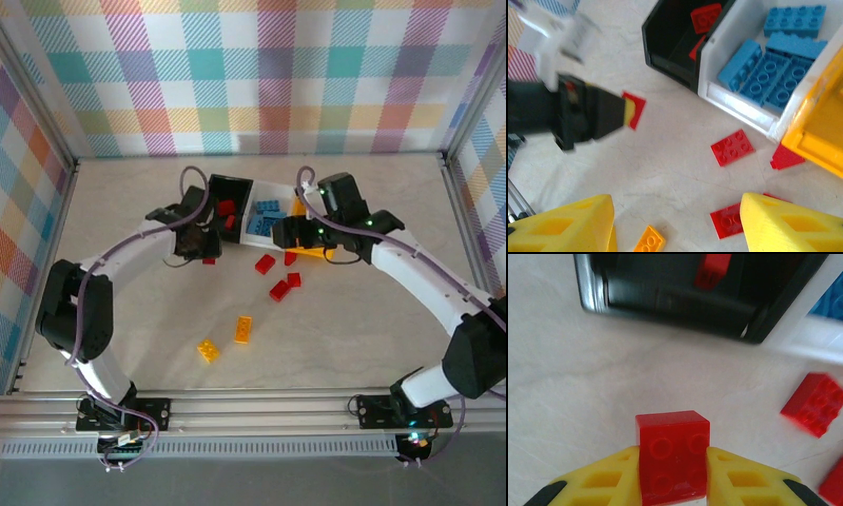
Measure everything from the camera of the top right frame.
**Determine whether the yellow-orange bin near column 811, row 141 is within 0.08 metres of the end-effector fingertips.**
No

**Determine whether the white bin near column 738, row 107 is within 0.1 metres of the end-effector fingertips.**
No

